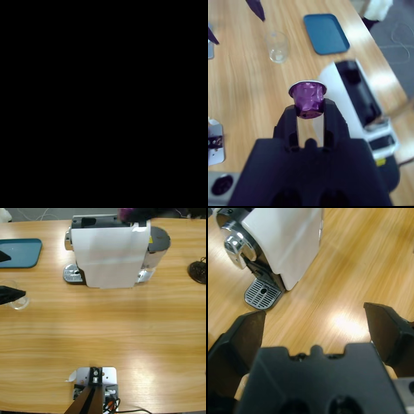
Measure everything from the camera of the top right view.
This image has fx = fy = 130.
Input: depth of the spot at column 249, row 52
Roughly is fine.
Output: 50 cm
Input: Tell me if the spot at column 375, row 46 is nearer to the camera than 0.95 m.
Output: Yes
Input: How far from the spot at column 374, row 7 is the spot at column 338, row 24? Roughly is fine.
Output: 113 cm
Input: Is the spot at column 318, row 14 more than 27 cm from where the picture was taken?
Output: Yes
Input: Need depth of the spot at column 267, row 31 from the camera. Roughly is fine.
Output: 56 cm
